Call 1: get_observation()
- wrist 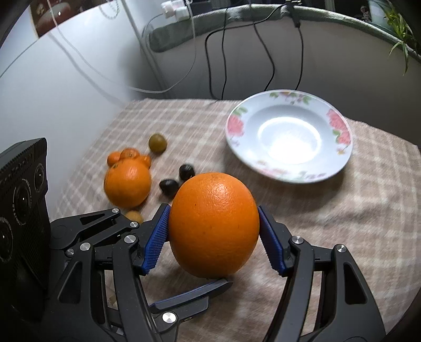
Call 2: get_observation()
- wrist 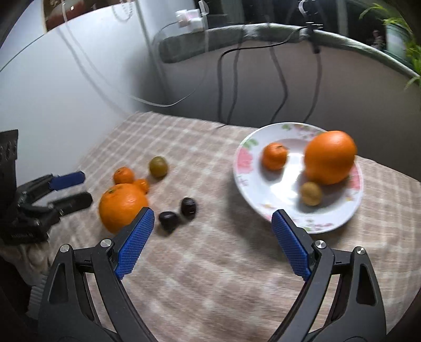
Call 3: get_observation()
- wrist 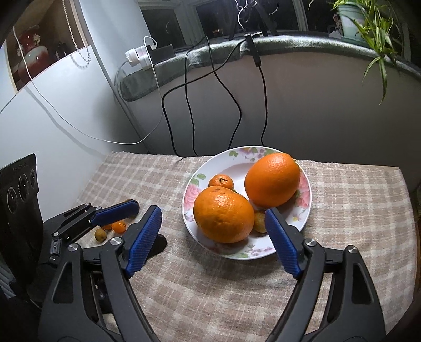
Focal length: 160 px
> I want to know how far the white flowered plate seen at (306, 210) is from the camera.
Roughly 16.4 cm from the viewpoint.
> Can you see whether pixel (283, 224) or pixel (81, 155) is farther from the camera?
The more distant is pixel (81, 155).
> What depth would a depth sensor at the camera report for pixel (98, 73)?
38.3 cm from the camera.
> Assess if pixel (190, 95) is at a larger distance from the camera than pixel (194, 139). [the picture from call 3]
No.
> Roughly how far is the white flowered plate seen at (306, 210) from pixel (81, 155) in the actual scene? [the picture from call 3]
~57.9 cm
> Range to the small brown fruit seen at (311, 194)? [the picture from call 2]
The small brown fruit seen at (311, 194) sits about 15.4 cm away.
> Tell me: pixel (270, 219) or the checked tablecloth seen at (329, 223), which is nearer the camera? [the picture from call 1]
Going with pixel (270, 219).
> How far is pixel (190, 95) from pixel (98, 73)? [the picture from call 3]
Approximately 36.3 cm.
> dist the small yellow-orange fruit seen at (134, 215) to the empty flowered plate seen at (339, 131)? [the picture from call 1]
About 29.3 cm.
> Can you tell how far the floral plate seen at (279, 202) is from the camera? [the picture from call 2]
Roughly 17.5 cm from the viewpoint.
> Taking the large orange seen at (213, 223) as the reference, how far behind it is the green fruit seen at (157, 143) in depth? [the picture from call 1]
The green fruit seen at (157, 143) sits 17.1 cm further back.
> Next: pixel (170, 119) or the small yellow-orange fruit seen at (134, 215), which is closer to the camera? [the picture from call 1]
It's the small yellow-orange fruit seen at (134, 215).
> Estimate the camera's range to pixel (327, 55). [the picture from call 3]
Roughly 19.3 cm from the viewpoint.
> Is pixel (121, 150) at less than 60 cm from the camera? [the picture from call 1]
Yes.
